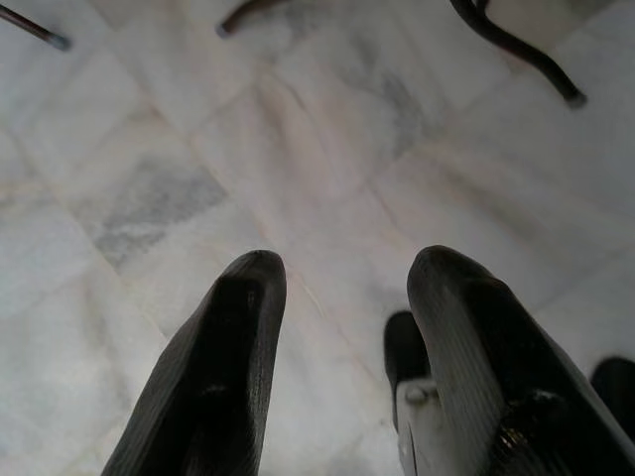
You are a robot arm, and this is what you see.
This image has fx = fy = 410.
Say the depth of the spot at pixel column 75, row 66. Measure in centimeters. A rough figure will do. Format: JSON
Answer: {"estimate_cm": 83}
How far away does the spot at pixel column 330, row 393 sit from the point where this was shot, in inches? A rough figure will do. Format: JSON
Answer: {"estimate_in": 25}
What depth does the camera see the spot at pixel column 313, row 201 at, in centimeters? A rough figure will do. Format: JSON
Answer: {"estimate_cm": 69}
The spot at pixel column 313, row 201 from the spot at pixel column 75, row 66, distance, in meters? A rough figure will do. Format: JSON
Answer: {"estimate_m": 0.59}
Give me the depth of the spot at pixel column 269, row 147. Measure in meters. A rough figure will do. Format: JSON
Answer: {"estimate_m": 0.72}
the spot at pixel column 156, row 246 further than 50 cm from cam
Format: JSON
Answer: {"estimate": true}
